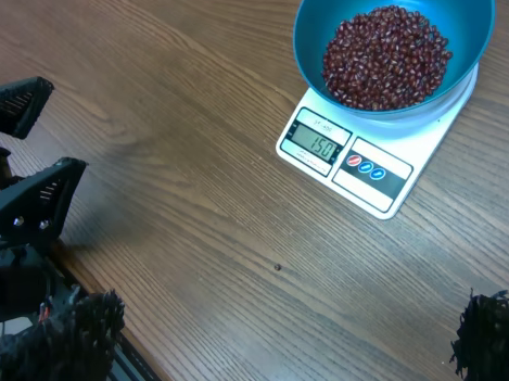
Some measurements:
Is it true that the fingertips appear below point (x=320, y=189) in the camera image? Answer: Yes.
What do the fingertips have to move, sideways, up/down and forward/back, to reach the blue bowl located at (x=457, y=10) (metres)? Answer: It needs 0.149 m to the right, 0.083 m up and 0.290 m forward.
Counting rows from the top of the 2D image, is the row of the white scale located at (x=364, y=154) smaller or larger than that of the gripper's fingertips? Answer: The row number is smaller for the white scale located at (x=364, y=154).
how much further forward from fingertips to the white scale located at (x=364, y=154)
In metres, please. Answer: Approx. 0.277 m.
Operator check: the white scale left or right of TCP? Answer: Hmm, right.
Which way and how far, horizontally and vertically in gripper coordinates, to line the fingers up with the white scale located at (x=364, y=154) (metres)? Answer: To line the gripper up with the white scale located at (x=364, y=154) in its own frame, it should move 0.071 m to the right and 0.054 m down.
